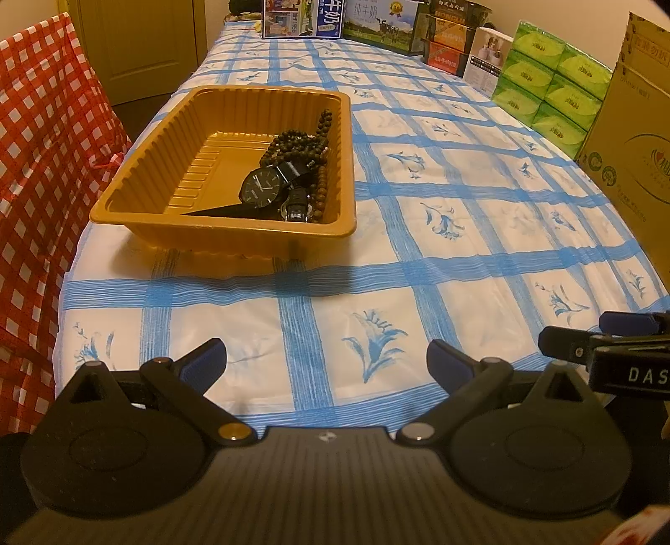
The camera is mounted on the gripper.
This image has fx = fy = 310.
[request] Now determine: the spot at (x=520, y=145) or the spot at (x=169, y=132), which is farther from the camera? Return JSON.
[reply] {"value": "spot at (x=520, y=145)"}
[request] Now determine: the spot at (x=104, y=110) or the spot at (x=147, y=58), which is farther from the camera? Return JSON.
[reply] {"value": "spot at (x=147, y=58)"}
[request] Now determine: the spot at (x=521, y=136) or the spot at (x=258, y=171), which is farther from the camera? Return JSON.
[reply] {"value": "spot at (x=521, y=136)"}
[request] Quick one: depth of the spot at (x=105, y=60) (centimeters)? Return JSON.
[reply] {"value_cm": 131.2}
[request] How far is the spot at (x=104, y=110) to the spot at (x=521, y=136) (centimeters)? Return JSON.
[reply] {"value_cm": 101.2}
